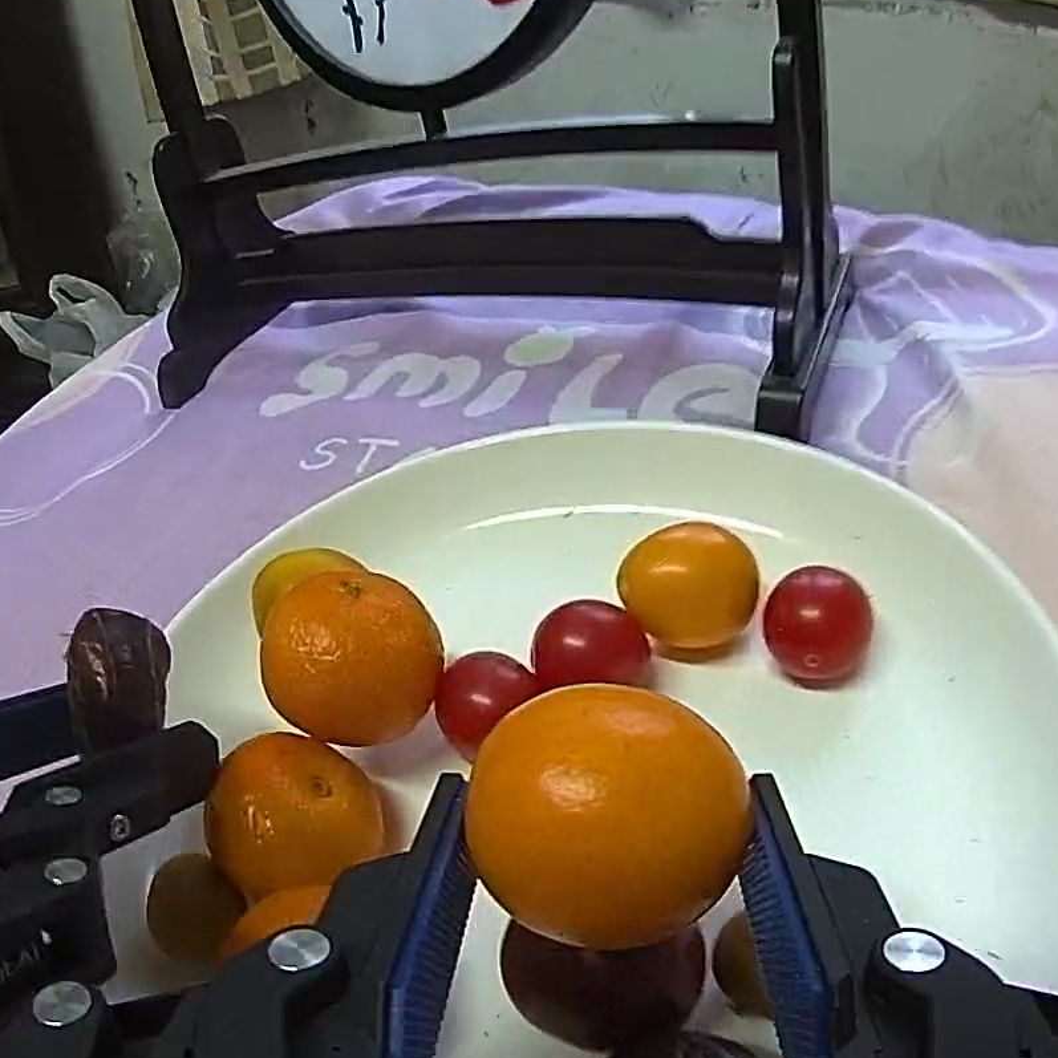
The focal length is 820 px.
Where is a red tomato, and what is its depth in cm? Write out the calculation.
Location: (815, 623)
Endpoints: (817, 566), (817, 684)
Apparent span = 684 - 566 = 118 px
Real span: about 3.1 cm
Depth = focal length * real span / apparent span = 820 * 3.1 / 118 = 21.5 cm
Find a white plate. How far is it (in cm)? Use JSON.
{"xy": [955, 766], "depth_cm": 18.8}
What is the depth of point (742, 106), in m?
0.82
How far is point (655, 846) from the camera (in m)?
0.10
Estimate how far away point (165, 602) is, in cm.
28.1
